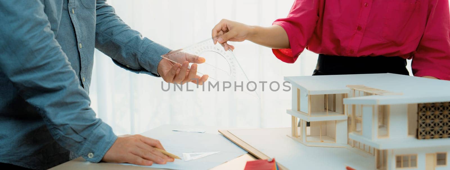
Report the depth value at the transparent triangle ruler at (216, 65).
Somewhere near 1.23m.

